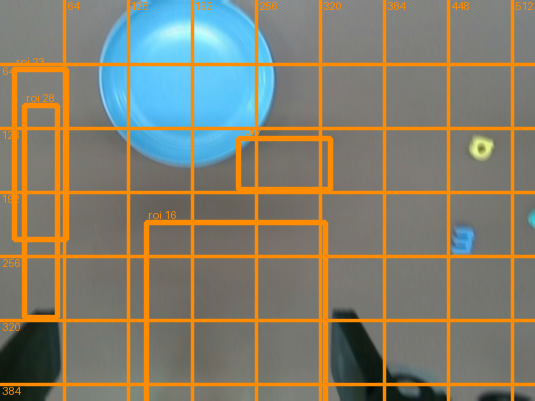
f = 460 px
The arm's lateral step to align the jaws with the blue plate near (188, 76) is 34 millimetres to the left.
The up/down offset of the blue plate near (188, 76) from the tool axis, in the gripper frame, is 109 millimetres up.
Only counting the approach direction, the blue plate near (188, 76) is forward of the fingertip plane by 388 millimetres.
